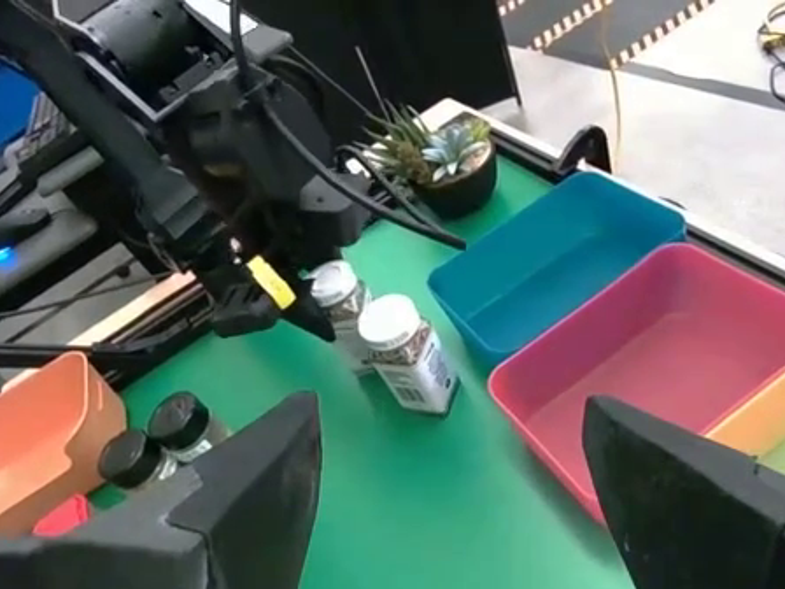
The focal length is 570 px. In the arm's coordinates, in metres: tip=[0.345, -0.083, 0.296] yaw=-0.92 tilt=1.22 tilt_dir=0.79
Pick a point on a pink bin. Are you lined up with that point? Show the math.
Pink bin: at (673, 344)
Going straight down, the gripper lands: below the picture
Gap right in the picture ≈ 0.105 m
Gap up in the picture ≈ 0.247 m
Picture right, in the arm's axes = (cos(yaw), sin(yaw)) = (cos(-0.92), sin(-0.92)) = (0.606, -0.796)
Picture up, in the arm's axes = (-sin(yaw), cos(yaw)) = (0.796, 0.606)
Move = gap right × picture right + gap up × picture up = 0.105 × (0.606, -0.796) + 0.247 × (0.796, 0.606) = (0.260, 0.066) m
New position = tip + move = (0.345, -0.083) + (0.260, 0.066) = (0.605, -0.017) m
Length of the move = √(0.260² + 0.066²) = 0.268 m
Lined up (within 0.02 m)? 0.268 ≥ 0.02, so no
